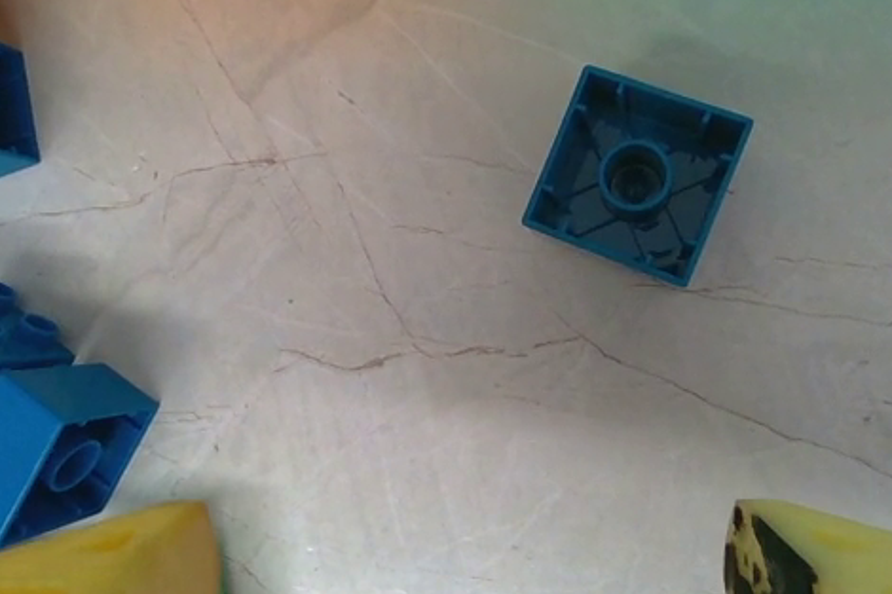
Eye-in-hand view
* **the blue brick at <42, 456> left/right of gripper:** Left.
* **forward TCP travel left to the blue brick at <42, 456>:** 4.8 cm.
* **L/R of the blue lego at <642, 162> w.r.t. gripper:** Right.
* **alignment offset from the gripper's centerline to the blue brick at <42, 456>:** Left 8.5 cm, down 2.9 cm.
